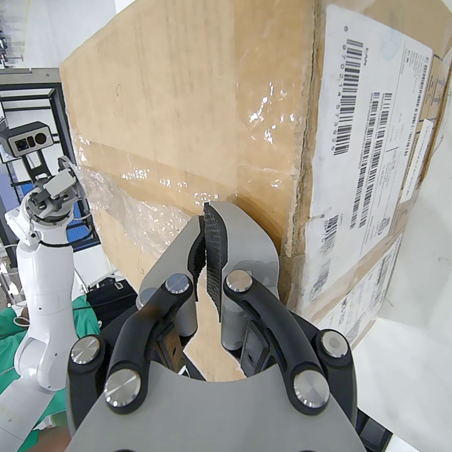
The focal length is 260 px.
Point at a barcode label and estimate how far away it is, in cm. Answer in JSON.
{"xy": [353, 49], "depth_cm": 7.1}
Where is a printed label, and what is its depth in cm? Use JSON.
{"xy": [425, 134], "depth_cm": 14.6}
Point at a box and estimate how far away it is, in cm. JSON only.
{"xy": [278, 80], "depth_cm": 7.4}
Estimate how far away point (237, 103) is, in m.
0.087
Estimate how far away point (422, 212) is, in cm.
18.6
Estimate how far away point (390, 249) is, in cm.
18.1
